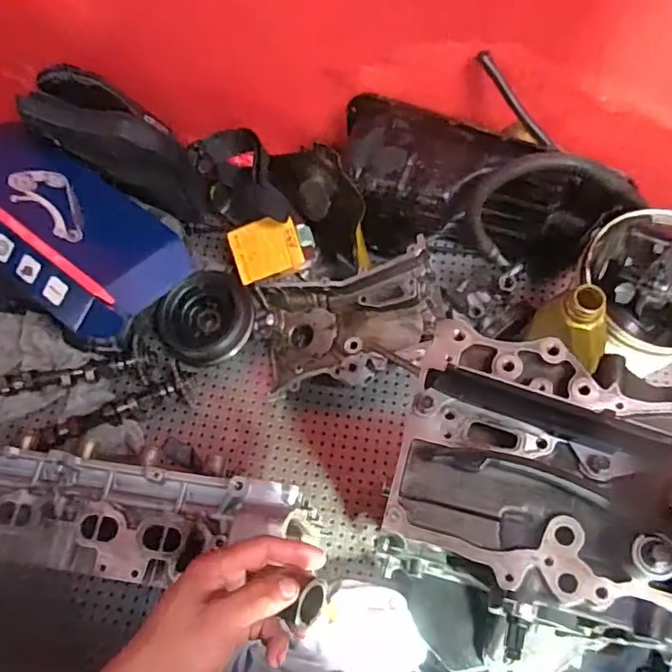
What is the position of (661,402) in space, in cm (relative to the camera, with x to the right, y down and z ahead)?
(25.3, 5.4, 43.5)

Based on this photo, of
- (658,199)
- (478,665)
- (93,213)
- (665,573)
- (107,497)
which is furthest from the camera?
(658,199)

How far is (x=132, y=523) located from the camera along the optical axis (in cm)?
58.8

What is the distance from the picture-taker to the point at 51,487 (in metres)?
0.61

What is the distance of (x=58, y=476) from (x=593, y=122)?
847mm

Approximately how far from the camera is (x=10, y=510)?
60.6cm

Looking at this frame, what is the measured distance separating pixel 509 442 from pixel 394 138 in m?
0.53

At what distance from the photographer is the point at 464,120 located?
0.83m

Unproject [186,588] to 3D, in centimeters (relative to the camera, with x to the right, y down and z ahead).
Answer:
(-9.6, 16.3, 34.9)

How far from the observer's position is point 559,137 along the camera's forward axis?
87.0cm

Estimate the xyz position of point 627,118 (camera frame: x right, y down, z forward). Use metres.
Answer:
(0.412, -0.300, 0.840)

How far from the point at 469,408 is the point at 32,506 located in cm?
47.7

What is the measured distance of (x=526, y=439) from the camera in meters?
0.42

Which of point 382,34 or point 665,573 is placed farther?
point 382,34

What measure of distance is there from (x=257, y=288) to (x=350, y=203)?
0.19 meters

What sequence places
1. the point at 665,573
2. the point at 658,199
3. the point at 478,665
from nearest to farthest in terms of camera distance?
the point at 665,573 < the point at 478,665 < the point at 658,199

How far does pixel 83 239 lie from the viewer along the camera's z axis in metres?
0.79

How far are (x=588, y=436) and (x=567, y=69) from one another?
58.1cm

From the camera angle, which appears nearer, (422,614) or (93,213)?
(422,614)

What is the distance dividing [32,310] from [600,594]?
804 millimetres

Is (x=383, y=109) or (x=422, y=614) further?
(x=383, y=109)

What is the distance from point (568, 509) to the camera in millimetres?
401

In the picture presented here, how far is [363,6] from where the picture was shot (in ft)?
2.65
